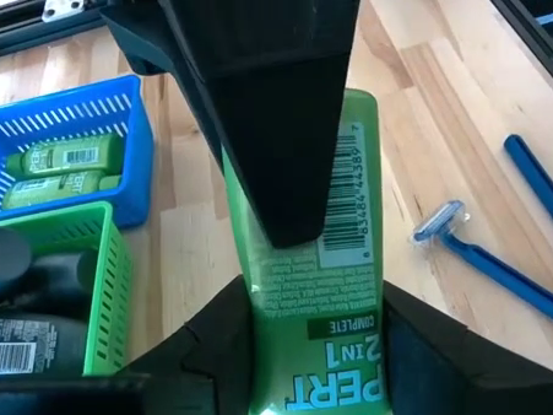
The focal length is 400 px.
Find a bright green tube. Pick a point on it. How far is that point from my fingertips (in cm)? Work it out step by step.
Where the fingertips would meet: at (313, 294), depth: about 11.0 cm
Bright green tube: at (318, 246), depth: about 8.7 cm
Ahead = object depth - fingertip depth = 8.7 - 11.0 = -2.3 cm
Right of the fingertips: about -0.1 cm
Down from the fingertips: about -1.5 cm
Straight-line distance = sqrt(ahead^2 + right^2 + down^2) = sqrt((-2.3)^2 + (-0.1)^2 + (-1.5)^2) = 2.7 cm
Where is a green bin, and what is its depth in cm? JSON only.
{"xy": [4, 295], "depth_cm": 21.7}
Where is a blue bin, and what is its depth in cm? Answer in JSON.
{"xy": [42, 160], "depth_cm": 32.5}
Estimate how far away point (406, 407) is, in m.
0.080
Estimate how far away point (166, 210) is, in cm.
31.7
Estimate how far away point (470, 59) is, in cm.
34.6
